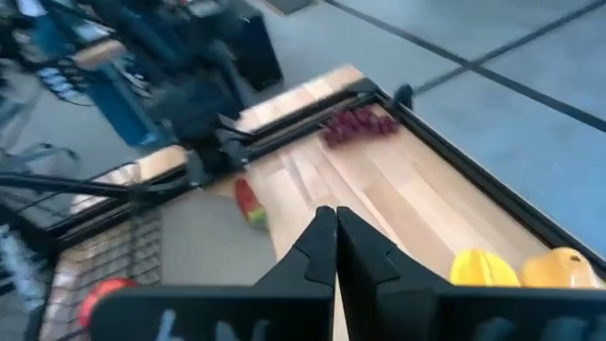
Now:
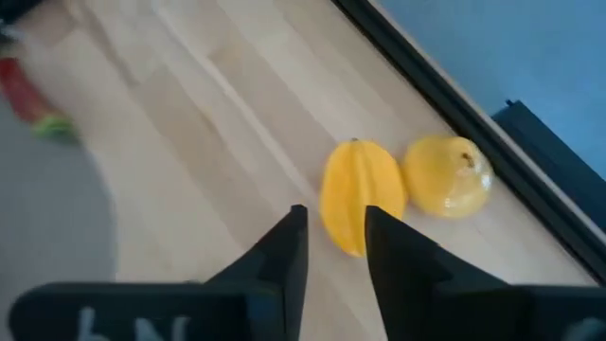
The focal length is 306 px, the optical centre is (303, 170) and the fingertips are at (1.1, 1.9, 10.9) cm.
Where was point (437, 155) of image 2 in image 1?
[551, 262]
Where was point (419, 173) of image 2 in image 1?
[536, 279]
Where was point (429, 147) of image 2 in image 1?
[541, 258]
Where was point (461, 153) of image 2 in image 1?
[570, 256]
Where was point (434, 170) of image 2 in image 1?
[549, 275]
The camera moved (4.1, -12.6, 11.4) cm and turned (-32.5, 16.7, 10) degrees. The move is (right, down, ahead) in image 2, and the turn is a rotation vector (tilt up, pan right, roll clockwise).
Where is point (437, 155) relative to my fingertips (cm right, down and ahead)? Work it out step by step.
Match in image 1: (551, 262)
Lens distortion: small
With the camera's turn undone = (551, 262) rotated by (32.5, -16.7, -10) degrees = (428, 51)
Disparity in y = 51 - 155 = -104 px
Pixels from centre = 51 - 170 = -119 px
Depth = (focal length * move down - pixels from centre * move ahead) / disparity = (306 * (-12.6) - (-119) * 11.4) / (-104) = (-3855.6 - (-1356.6)) / (-104) = -2499 / (-104) = 24.0 cm
Right of the camera = (x - centre x) * depth / focal length = (437 - 303) * 24.0 / 306 = 10.5 cm
Down from the camera = (y - centre y) * depth / focal length = (155 - 170) * 24.0 / 306 = -1.2 cm
Offset = (right, down, depth) - fingertips = (10.5, -1.2, 24.0) - (1.1, 1.9, 10.9) = (9.4, -3.1, 13.1) cm
Would the fingertips close on that exact spot? no
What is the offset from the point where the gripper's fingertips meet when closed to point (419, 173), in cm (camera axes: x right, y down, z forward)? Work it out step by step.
Match in image 1: (536, 279)
Lens distortion: small
With the camera's turn undone = (536, 279) rotated by (32.5, -16.7, -10) degrees = (415, 68)
Disparity in y = 68 - 173 = -105 px
Pixels from centre = 68 - 170 = -102 px
Depth = (focal length * move down - pixels from centre * move ahead) / disparity = (306 * (-12.6) - (-102) * 11.4) / (-105) = (-3855.6 - (-1162.8)) / (-105) = -2692.8 / (-105) = 25.6 cm
Right of the camera: about 9.9 cm
Down from the camera: about 0.3 cm
Offset = (right, down, depth) - fingertips = (9.9, 0.3, 25.6) - (1.1, 1.9, 10.9) = (8.8, -1.6, 14.7) cm
Would the fingertips close on that exact spot? no
